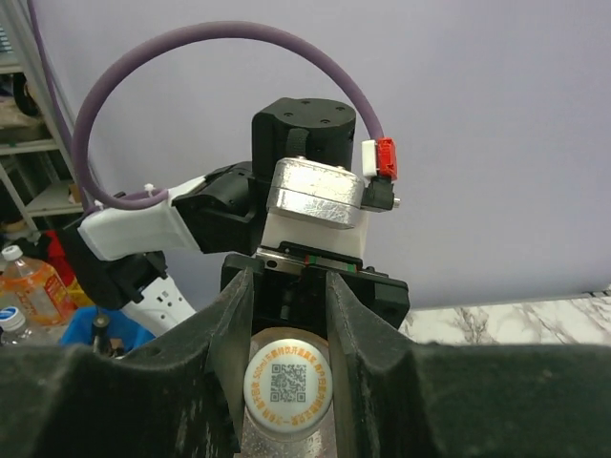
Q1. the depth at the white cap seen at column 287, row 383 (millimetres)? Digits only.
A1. 102

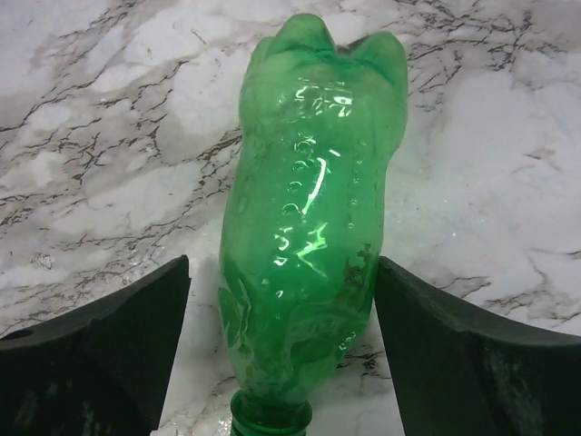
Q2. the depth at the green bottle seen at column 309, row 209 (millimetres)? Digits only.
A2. 110

